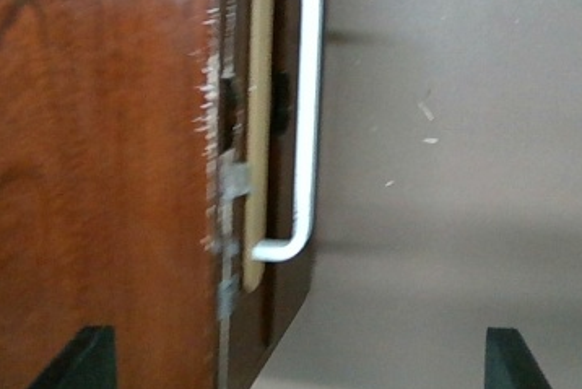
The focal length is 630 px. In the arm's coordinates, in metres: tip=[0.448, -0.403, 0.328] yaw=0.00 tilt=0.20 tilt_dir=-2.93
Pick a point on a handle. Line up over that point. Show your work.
Handle: at (303, 114)
Going straight down, the gripper lands at: (411, 128)
Error right in the image: about -0.044 m
Error up in the image: about 0.034 m
Image right, in the arm's axes = (cos(yaw), sin(yaw)) = (cos(0.00), sin(0.00)) = (1.000, 0.000)
Image up, in the arm's axes = (-sin(yaw), cos(yaw)) = (0.000, 1.000)
Move = error right * image right + error up * image up = -0.044 * (1.000, 0.000) + 0.034 * (0.000, 1.000) = (-0.044, 0.034) m
Goal = tip + move = (0.448, -0.403) + (-0.044, 0.034) = (0.404, -0.369) m
Length of the move = sqrt((-0.044)^2 + 0.034^2) = 0.056 m
Lined up already (within 0.02 m)? 0.056 >= 0.02, so no
